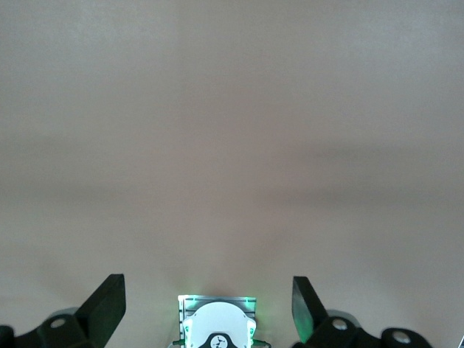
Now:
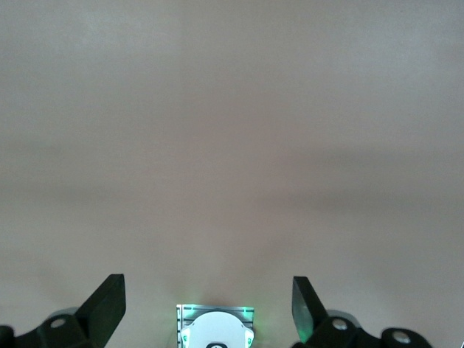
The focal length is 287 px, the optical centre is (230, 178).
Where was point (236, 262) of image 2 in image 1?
[237, 252]
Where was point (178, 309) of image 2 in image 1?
[180, 300]
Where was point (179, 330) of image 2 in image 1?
[181, 321]
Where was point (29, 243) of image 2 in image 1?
[29, 235]
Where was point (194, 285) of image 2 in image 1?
[195, 276]
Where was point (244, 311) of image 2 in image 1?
[246, 301]
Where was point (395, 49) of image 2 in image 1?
[398, 31]
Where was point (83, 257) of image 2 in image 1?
[84, 249]
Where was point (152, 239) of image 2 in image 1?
[152, 229]
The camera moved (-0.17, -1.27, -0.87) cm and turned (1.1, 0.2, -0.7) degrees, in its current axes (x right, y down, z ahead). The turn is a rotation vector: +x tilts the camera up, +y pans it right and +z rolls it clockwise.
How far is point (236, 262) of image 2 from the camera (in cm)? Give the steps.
Same point in image 1: (237, 252)
Lens distortion: small
With the camera's turn undone = (237, 252) rotated by (-1.1, -0.2, 0.7) degrees = (235, 258)
Disparity in y = 258 − 262 = -4 px, too small to triangulate
Depth by eye ≈ 67.6 cm
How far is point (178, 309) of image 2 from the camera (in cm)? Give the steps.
Same point in image 1: (180, 300)
Lens distortion: small
With the camera's turn undone = (180, 300) rotated by (-1.1, -0.2, 0.7) degrees = (177, 306)
Disparity in y = 306 − 309 = -3 px, too small to triangulate
Depth by eye ≈ 72.5 cm
